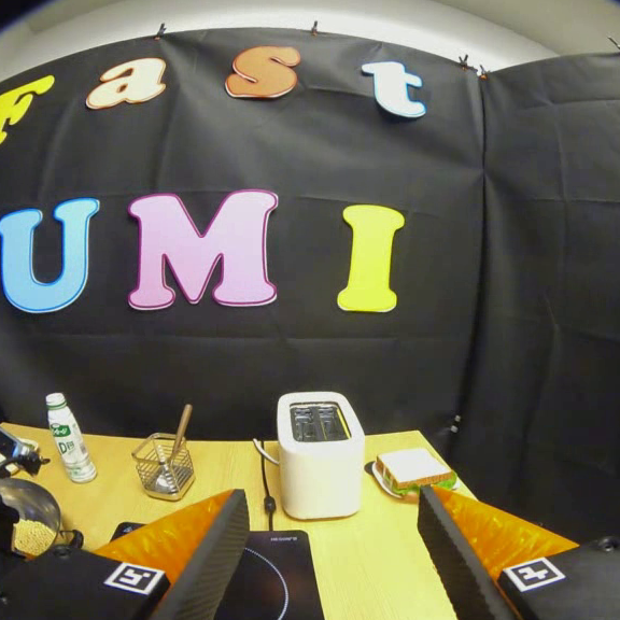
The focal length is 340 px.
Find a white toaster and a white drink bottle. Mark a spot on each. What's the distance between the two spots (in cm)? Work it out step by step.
White toaster: at (318, 422), depth ≈ 52.9 cm
White drink bottle: at (65, 427), depth ≈ 47.0 cm
Gap across the image ≈ 46.8 cm
Depth gap = 52.9 - 47.0 = 5.9 cm
Straight-line distance = √(gap across the image² + depth gap²) = √(46.8² + 5.9²) = 47.2 cm
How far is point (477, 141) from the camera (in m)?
0.863
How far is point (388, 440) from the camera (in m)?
0.739
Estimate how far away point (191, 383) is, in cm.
83.2
